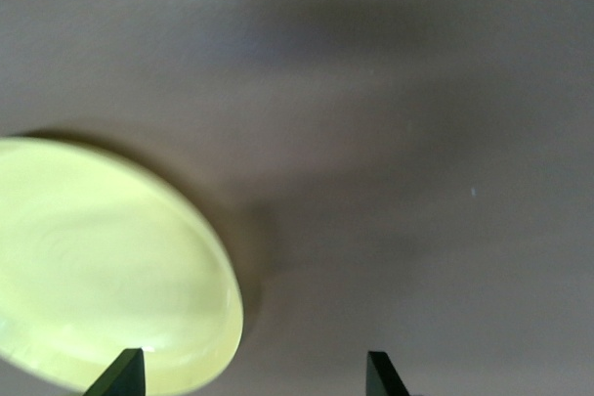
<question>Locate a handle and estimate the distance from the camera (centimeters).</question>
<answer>No handle in this image</answer>
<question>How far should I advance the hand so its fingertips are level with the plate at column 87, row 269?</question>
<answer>6.3cm</answer>
